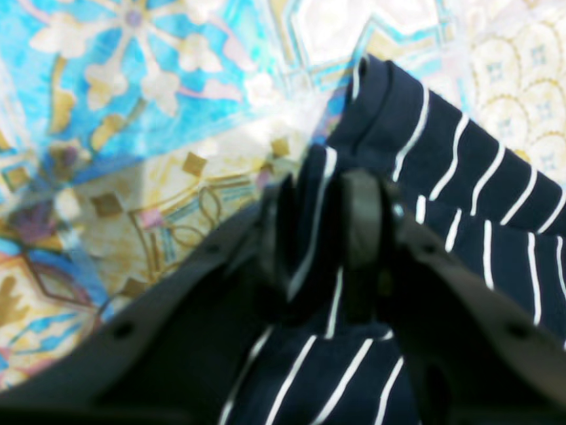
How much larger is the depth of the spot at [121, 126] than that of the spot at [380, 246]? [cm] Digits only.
4.6
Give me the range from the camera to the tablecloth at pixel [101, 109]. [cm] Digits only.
13.3
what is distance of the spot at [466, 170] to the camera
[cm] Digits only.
15.1
